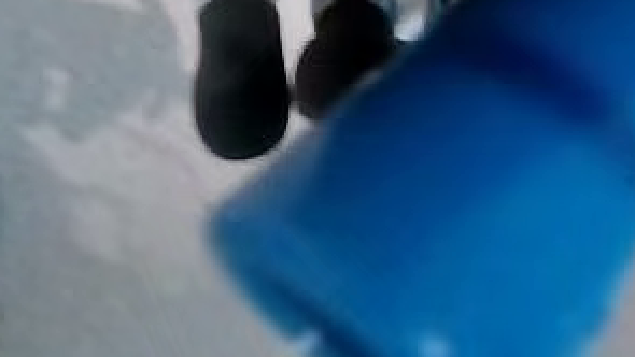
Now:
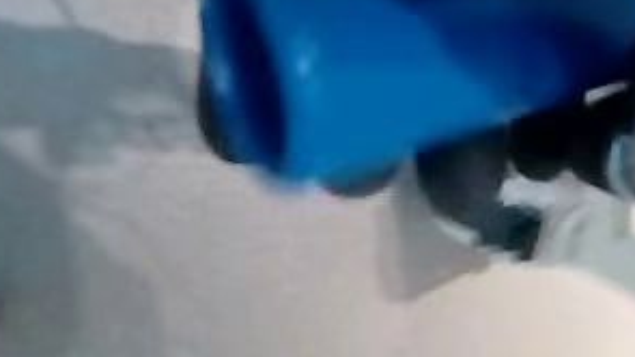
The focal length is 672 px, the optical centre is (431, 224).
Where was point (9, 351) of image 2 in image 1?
out of view
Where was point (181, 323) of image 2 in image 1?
[167, 268]
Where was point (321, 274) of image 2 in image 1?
hidden
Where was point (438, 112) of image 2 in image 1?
moved
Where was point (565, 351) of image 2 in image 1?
hidden
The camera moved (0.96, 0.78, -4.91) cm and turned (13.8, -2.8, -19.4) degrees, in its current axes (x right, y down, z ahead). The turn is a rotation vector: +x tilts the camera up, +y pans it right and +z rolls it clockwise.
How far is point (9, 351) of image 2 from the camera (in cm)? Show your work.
Match in image 1: out of view, so can't triangulate
Depth by eye: about 50.2 cm
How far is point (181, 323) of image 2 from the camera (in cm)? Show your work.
Match in image 1: (167, 268)
Lens distortion: small
Corrected for the turn = (167, 268) rotated by (-13.8, 2.8, 19.4) degrees = (170, 343)
Parallax in y = 343 - 323 = 20 px
Pixels from centre = 343 - 224 = 119 px
Depth = (focal length * move down - pixels from centre * move ahead) / parallax = (672 * 0.78 - 119 * (-4.91)) / 20 = (524.16 - (-584.29)) / 20 = 1108.45 / 20 = 55.4 cm
